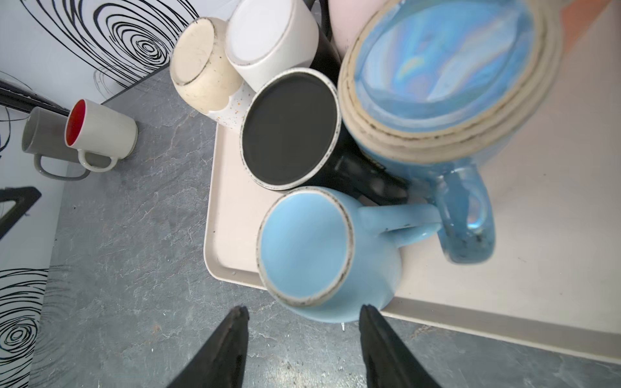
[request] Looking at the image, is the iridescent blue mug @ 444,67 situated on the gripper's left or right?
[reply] right
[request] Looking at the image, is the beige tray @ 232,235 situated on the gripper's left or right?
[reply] left
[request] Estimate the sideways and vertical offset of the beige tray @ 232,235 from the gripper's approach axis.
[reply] left: 8.8 centimetres; down: 8.3 centimetres
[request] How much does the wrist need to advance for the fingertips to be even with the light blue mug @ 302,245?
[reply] about 2.4 centimetres
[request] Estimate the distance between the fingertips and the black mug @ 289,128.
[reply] about 10.3 centimetres
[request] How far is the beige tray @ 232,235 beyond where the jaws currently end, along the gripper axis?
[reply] about 16.5 centimetres
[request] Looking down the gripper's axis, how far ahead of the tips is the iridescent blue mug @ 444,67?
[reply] about 3.5 centimetres
